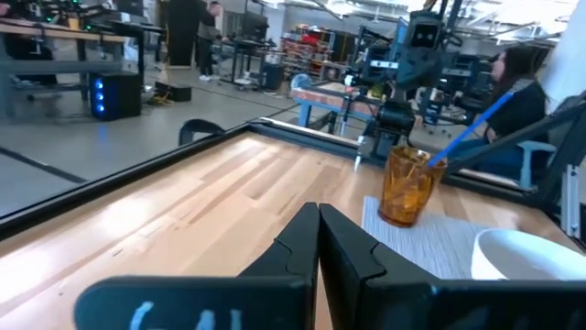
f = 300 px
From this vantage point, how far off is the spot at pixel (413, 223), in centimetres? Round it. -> 51 cm
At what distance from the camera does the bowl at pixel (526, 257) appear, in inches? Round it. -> 14 in
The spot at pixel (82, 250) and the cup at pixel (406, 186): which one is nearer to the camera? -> the spot at pixel (82, 250)
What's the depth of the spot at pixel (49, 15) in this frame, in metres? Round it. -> 3.34 m
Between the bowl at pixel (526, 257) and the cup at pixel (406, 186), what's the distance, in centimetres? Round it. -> 18 cm
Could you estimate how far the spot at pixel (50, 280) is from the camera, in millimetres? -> 294 mm
